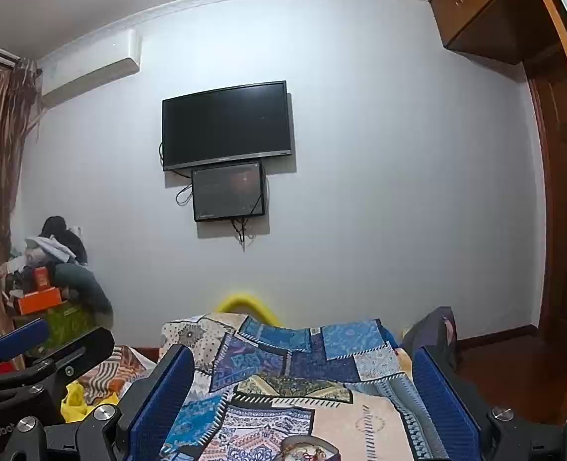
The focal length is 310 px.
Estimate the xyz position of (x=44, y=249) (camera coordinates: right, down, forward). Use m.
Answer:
(-1.462, 0.061, 1.458)

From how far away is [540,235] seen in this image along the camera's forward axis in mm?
1592

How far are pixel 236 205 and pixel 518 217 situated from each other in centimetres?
182.9

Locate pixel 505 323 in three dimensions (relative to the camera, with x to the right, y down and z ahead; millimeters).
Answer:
(1572, 611, 1679)

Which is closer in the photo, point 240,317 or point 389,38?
point 240,317

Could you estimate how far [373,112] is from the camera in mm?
1650

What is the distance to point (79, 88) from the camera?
5.607ft

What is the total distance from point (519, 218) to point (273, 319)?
176.6 cm

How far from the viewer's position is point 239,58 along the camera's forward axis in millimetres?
1668

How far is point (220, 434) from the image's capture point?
1.469 ft

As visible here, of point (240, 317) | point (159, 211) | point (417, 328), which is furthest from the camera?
point (159, 211)

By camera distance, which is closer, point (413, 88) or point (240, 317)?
point (240, 317)

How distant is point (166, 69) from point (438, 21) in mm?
1837

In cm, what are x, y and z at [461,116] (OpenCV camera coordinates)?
(110.8, -76.1, 162.6)

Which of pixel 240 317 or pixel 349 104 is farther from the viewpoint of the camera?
pixel 349 104

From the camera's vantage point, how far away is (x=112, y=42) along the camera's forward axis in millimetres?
1543

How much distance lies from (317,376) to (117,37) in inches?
88.55

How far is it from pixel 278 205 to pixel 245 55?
0.971 meters

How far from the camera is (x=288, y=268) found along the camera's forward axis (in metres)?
1.710

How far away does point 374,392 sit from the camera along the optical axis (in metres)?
0.655

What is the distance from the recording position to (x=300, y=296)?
1.713 m

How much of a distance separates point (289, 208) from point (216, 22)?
53.87 inches

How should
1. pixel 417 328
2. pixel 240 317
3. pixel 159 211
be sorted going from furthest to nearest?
pixel 159 211 → pixel 417 328 → pixel 240 317
